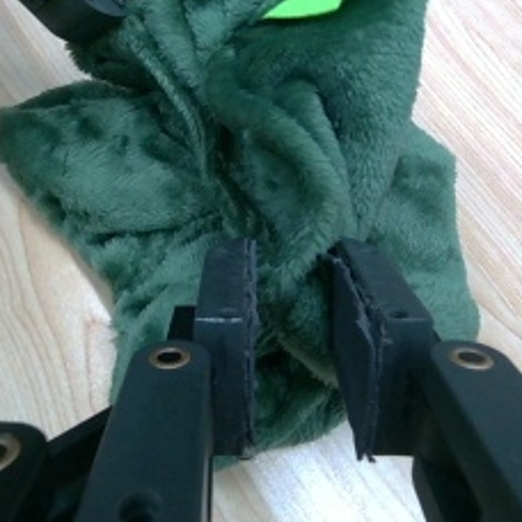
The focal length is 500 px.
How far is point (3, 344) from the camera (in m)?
0.160
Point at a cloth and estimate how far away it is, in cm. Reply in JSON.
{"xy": [257, 145], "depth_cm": 11.4}
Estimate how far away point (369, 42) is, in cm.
11.7
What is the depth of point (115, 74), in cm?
16.9
